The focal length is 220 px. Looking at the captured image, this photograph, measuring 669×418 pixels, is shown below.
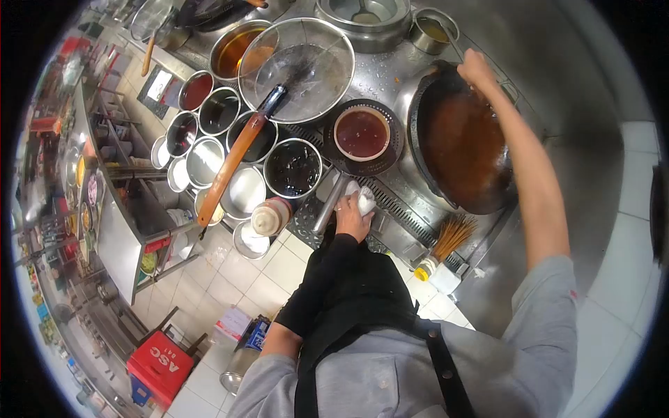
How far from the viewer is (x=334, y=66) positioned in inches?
17.73

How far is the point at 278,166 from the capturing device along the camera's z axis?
60.7 cm

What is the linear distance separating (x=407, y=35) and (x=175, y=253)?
1.961m

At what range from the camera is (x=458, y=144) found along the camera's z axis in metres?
0.576

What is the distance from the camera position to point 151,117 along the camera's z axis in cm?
136.7

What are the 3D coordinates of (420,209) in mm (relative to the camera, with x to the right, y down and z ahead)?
(288, -19, 734)

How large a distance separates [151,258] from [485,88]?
174.7 centimetres

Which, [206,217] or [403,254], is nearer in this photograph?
[206,217]

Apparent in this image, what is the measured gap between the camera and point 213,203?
1.644 ft

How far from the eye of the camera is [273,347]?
13.41 inches

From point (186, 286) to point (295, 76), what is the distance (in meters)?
2.187

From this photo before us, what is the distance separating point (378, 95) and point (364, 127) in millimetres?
232

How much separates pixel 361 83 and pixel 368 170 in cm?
32.3

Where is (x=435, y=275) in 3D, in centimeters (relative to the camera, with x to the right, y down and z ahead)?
(35.0, 22.4, 70.9)

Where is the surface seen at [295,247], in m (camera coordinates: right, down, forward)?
(-0.322, 0.243, 1.531)

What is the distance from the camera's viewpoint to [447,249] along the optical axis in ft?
2.163

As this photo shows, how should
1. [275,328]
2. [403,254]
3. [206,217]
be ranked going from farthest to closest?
[403,254], [206,217], [275,328]

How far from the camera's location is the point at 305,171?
1.945 feet

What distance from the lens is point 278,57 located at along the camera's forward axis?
1.462ft

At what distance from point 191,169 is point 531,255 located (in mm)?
832

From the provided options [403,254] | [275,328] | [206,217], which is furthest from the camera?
[403,254]
